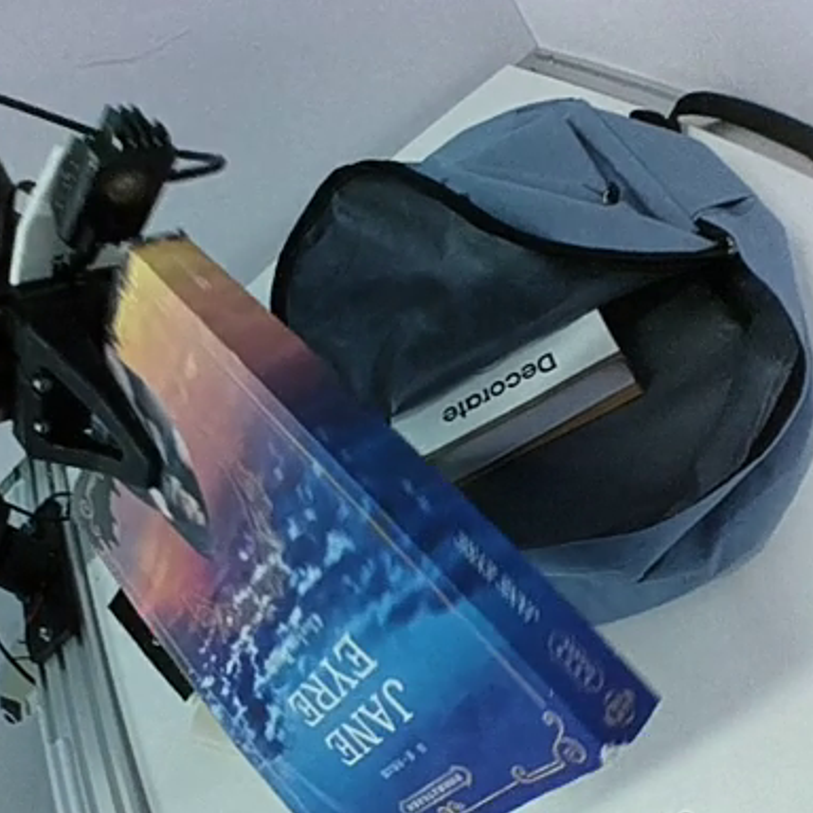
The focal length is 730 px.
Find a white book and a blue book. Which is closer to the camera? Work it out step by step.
White book: at (572, 373), depth: about 41.4 cm
Blue book: at (407, 680), depth: about 20.7 cm
Depths: 20.7 < 41.4
Closer: blue book
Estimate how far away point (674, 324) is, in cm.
42.3
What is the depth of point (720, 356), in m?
0.402
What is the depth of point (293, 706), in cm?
24.7
